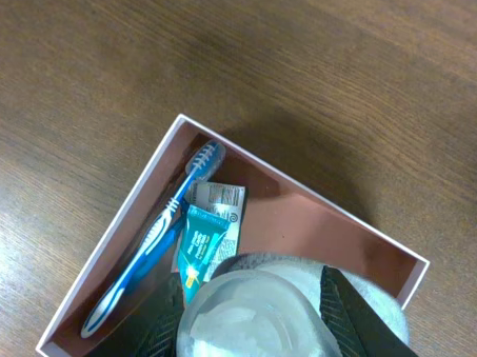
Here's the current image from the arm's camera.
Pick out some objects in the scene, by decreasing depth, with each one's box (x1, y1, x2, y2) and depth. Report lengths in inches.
- brown cardboard box: [36, 115, 430, 357], 12.4 in
- white packet: [184, 182, 245, 282], 11.4 in
- blue toothbrush: [125, 200, 188, 293], 11.1 in
- blue toothbrush: [81, 141, 225, 338], 10.9 in
- teal packet: [177, 205, 231, 303], 10.3 in

